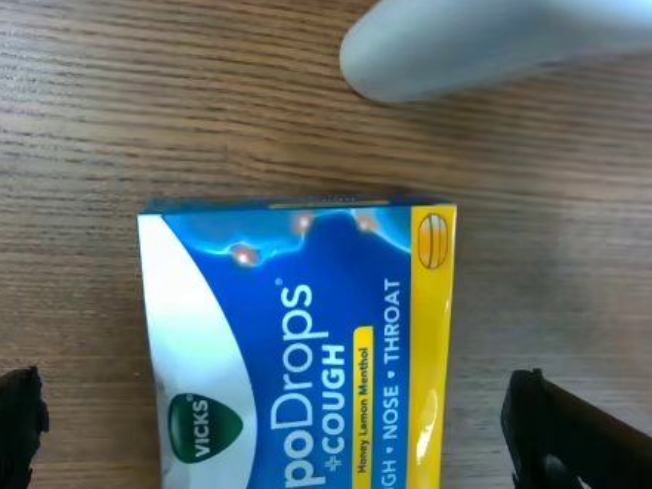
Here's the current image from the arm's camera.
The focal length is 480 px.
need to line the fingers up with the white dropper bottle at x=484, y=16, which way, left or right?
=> right
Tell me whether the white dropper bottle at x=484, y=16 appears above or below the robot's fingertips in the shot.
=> above
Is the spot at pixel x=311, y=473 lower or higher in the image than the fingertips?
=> lower
